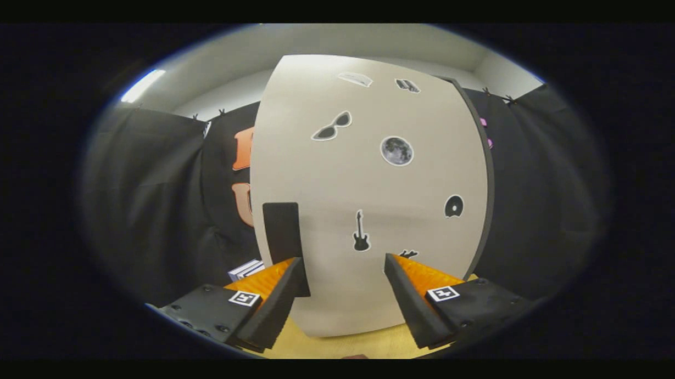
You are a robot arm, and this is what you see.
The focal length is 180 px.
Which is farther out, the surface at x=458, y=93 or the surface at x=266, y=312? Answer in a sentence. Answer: Of the surface at x=458, y=93 and the surface at x=266, y=312, the one with the larger depth is the surface at x=458, y=93.
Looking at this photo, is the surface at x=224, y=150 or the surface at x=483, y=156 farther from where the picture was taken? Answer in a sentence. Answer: When the surface at x=224, y=150 and the surface at x=483, y=156 are compared by camera distance, the farther is the surface at x=224, y=150.
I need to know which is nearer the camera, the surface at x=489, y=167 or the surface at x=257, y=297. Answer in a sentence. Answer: Of the surface at x=489, y=167 and the surface at x=257, y=297, the lower depth value goes to the surface at x=257, y=297.
